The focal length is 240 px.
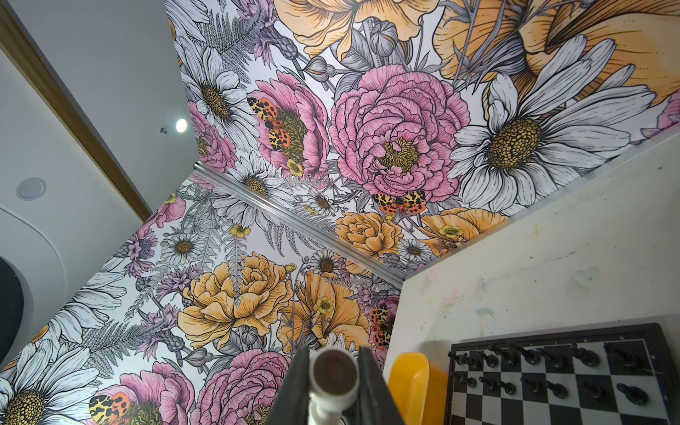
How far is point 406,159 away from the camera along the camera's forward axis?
0.590 meters

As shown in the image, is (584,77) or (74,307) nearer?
(584,77)

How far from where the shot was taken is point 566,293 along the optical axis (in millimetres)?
377

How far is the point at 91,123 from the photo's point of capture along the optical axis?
4.940ft

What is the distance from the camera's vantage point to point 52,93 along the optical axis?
1277 mm

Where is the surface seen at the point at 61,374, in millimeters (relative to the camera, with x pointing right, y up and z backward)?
(-713, -363, -621)

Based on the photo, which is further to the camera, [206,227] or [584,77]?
[206,227]

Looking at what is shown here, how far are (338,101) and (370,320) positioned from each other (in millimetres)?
723

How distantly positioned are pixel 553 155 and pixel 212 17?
0.752 meters

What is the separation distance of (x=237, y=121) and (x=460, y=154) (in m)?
0.626

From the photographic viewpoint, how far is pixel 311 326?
2.768ft

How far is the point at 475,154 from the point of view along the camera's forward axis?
514 mm

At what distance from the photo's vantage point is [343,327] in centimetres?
87.2

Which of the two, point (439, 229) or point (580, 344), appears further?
point (439, 229)

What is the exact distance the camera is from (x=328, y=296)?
35.64 inches

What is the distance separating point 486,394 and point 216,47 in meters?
0.869

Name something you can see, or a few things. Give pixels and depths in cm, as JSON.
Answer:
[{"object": "yellow tray", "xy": [412, 383], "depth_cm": 59.9}, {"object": "board", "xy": [589, 386], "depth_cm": 28.1}]

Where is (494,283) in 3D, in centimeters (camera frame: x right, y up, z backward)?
(35.5, -12.0, -52.3)
